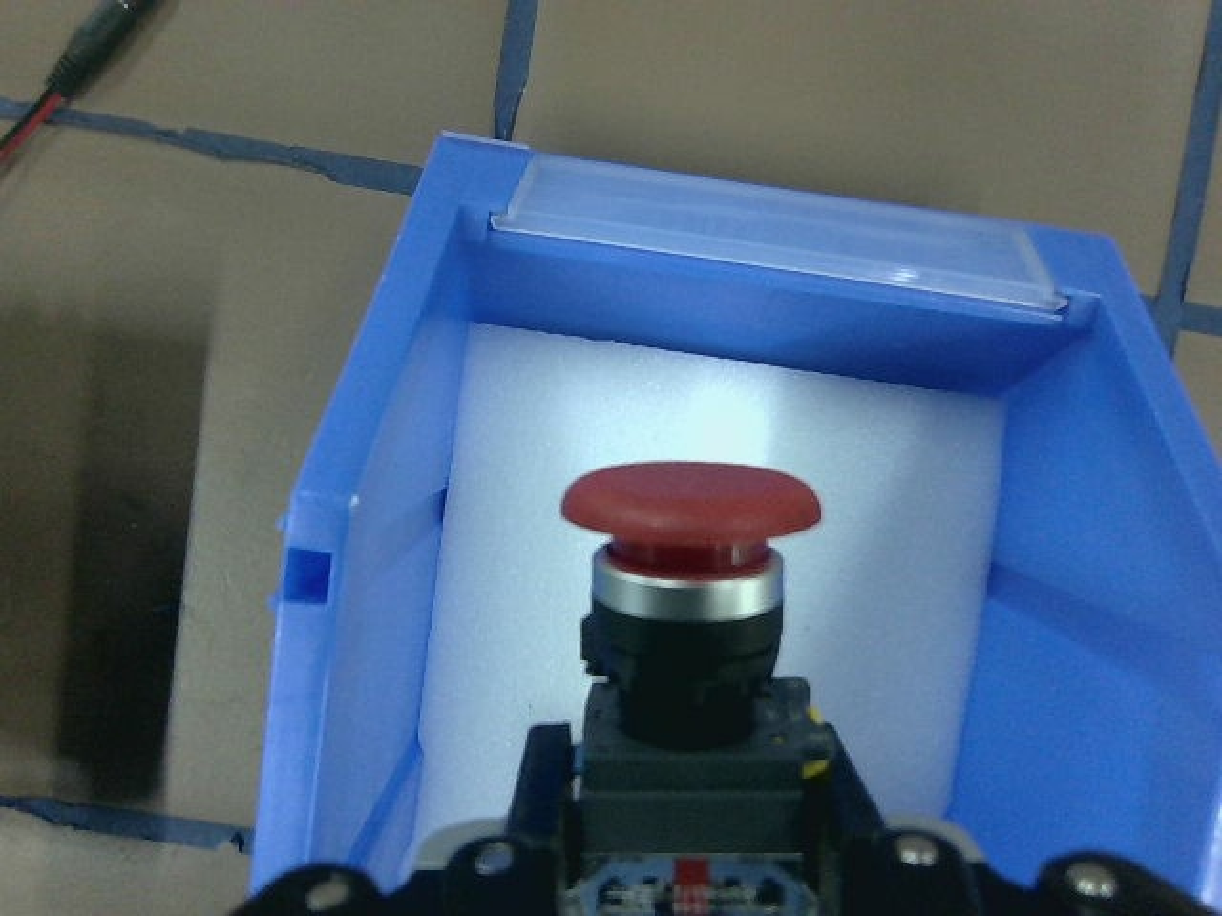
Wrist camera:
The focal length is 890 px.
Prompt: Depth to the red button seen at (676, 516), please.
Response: 13.4 centimetres or so.

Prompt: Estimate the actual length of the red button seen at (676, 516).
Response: close to 4.0 centimetres

